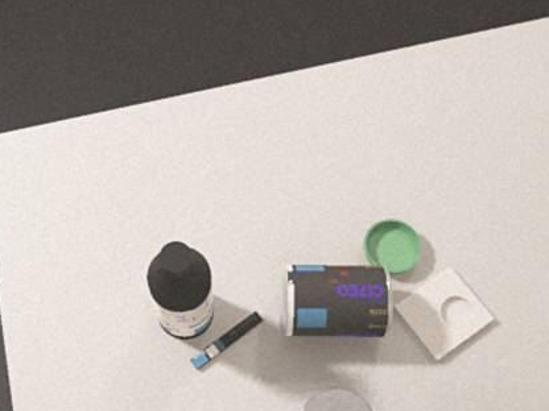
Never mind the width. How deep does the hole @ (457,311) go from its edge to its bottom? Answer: 7 millimetres.
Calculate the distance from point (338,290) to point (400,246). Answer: 131 millimetres.
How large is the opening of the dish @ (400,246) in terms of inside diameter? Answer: 58 millimetres.
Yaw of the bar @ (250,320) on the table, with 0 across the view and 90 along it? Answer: 39 deg.
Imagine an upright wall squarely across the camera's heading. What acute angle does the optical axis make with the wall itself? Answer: 24 deg.
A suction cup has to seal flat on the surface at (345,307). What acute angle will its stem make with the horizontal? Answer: 62 deg.
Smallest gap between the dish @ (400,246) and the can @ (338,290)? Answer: 11 millimetres.
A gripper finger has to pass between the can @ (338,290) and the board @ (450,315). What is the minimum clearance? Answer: 13 millimetres.
